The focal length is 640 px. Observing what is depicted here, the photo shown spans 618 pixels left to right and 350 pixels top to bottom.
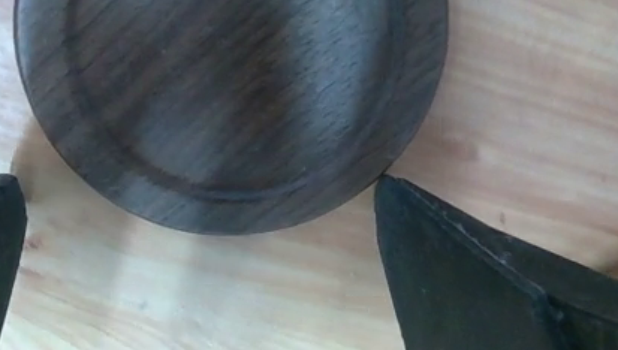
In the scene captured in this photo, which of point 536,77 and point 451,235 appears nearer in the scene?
point 451,235

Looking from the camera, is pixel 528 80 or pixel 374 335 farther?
pixel 374 335

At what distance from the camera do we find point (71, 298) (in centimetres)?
15.8

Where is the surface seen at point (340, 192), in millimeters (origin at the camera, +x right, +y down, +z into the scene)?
(7, 4, 150)

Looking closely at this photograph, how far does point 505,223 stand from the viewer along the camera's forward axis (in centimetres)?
16.5

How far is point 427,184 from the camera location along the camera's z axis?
15.7 centimetres

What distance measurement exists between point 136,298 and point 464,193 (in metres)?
0.084

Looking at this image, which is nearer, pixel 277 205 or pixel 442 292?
pixel 442 292

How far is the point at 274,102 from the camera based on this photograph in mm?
139

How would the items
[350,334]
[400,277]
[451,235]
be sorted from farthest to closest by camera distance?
[350,334] > [400,277] > [451,235]

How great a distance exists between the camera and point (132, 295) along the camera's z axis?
0.160m

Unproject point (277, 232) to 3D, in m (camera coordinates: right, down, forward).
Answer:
(-0.008, 0.014, 0.158)

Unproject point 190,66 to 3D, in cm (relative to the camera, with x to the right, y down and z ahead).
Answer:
(-2.5, -2.3, 13.3)

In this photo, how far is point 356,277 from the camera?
16.6cm

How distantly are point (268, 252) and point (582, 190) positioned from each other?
7.5 cm

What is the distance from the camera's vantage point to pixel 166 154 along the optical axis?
140mm

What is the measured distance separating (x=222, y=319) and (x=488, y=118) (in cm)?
8.1

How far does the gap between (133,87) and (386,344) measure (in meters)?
0.094

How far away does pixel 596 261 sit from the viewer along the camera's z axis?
0.172 meters

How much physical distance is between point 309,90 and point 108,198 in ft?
0.168

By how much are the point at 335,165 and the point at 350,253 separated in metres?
0.027

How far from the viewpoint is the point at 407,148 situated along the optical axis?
0.501 feet

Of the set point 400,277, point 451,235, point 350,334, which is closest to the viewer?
point 451,235
